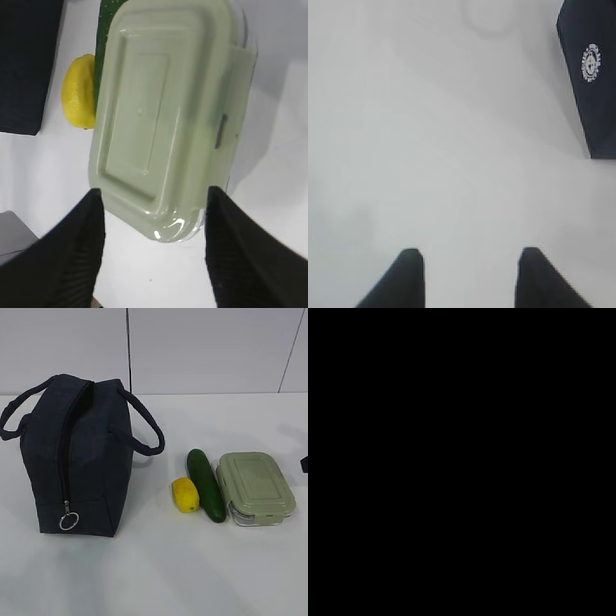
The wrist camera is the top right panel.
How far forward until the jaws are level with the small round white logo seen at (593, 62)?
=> About 31.5cm, forward only.
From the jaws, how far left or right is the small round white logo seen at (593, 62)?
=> 11.2cm to the right, more or less.
